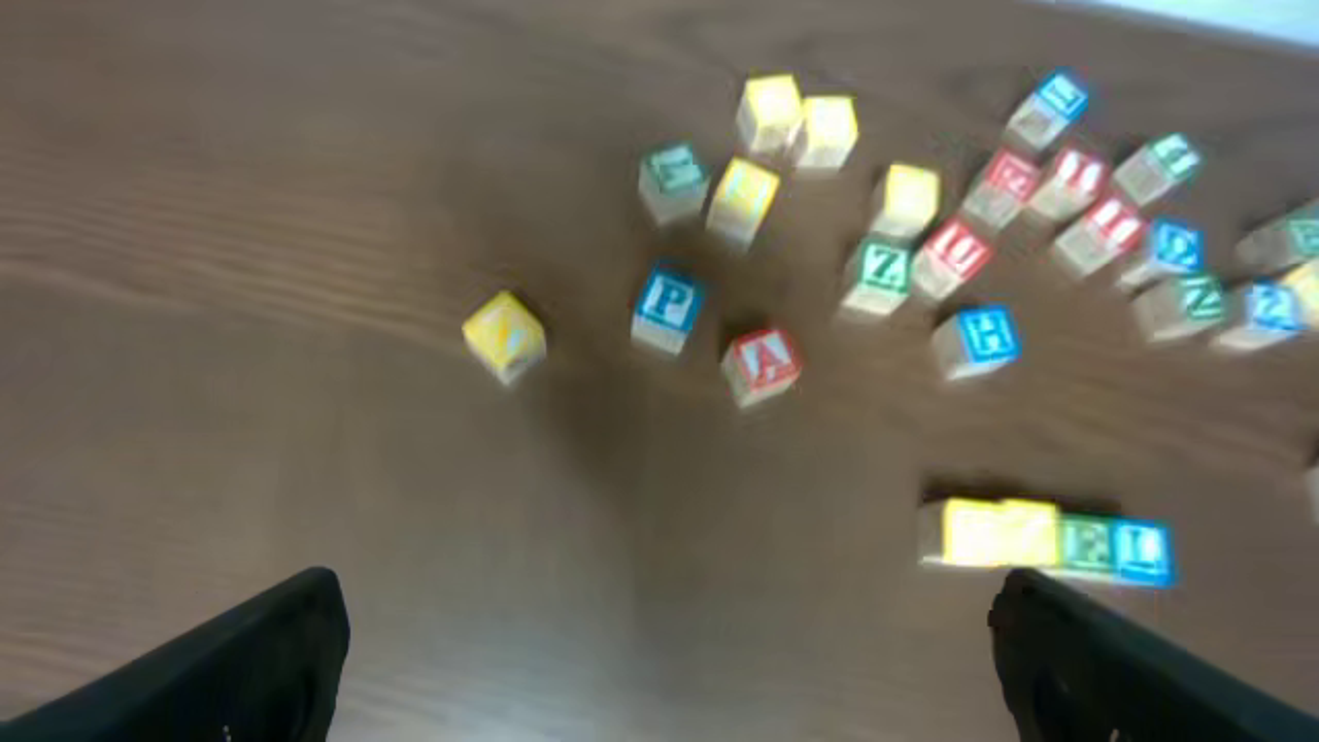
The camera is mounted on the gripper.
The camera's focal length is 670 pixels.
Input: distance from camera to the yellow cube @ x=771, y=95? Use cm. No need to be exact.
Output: Approx. 40 cm.
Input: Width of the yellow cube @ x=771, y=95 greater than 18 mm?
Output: Yes.
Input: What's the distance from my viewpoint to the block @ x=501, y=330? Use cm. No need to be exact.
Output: Approx. 34 cm.
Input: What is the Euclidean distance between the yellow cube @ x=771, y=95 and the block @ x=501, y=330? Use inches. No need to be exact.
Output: Approx. 8 in.
